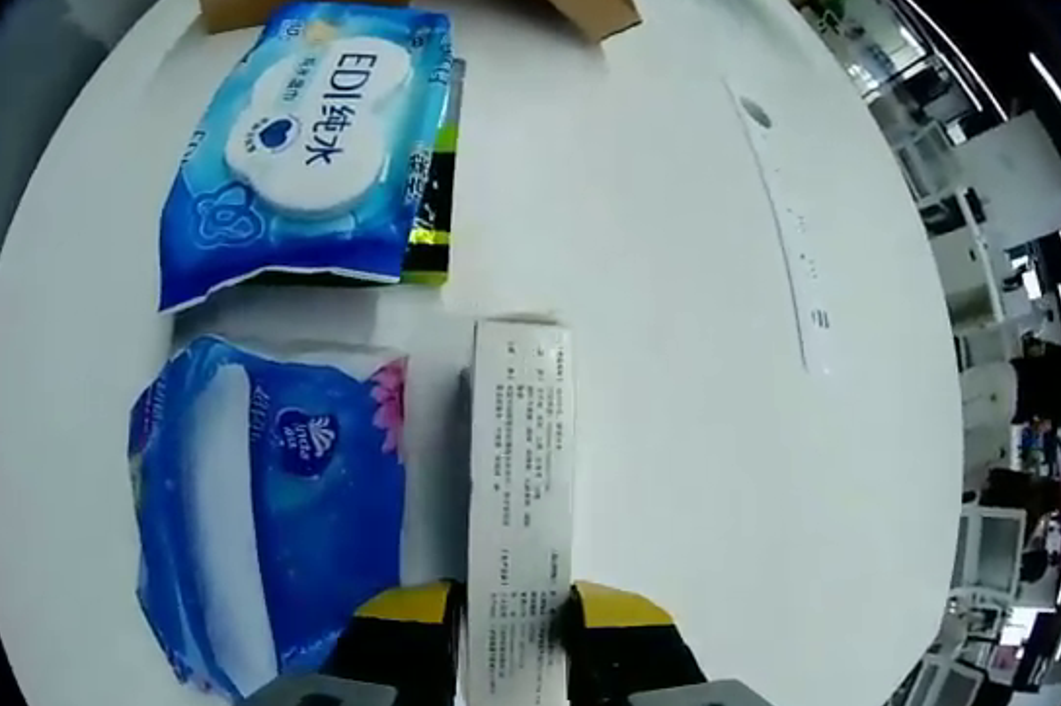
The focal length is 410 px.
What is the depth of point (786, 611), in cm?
20.4
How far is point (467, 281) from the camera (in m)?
0.173
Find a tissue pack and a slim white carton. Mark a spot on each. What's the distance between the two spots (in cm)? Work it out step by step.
Tissue pack: at (274, 506), depth ≈ 8.7 cm
Slim white carton: at (517, 515), depth ≈ 10.4 cm
Gap in the image plane ≈ 6.0 cm
Depth gap = 10.4 − 8.7 = 1.7 cm
Distance = √(gap in the image plane² + depth gap²) = √(6.0² + 1.7²) = 6.2 cm
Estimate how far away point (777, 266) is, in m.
0.238
